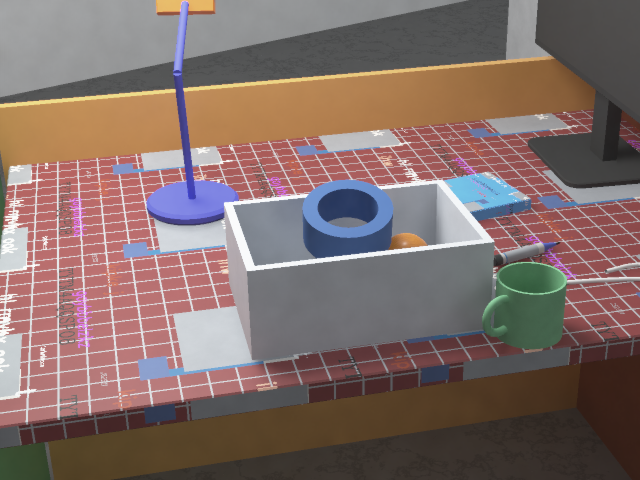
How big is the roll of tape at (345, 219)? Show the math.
Physical size ≈ 10.9 cm
Endpoints: (303, 219), (392, 219)
Size in the image = 392 - 303 = 89 px
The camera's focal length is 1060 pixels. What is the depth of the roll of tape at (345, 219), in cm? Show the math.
Depth = focal length * physical size / size in the image = 1060 * 10.9 / 89 = 129.8 cm
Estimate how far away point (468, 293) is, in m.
1.291
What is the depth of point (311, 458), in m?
2.222
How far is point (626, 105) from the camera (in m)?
1.649
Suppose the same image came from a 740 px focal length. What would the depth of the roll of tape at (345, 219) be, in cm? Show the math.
Depth = focal length * physical size / size in the image = 740 * 10.9 / 89 = 90.6 cm
